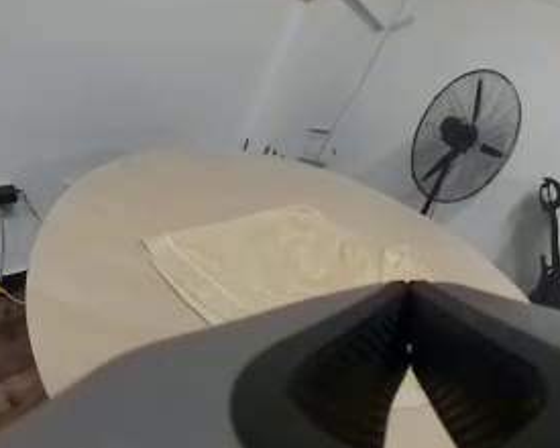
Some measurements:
Which is closer to the camera if you compare the point at (188, 31) and the point at (483, 5)? The point at (188, 31)
Which is closer to the camera if you compare the point at (428, 27) and the point at (373, 53)? The point at (428, 27)
I need to know if the point at (404, 129) is closer than 3 meters to the camera. Yep
What distance separates the point at (353, 147) from the camera in m? ~1.97 meters
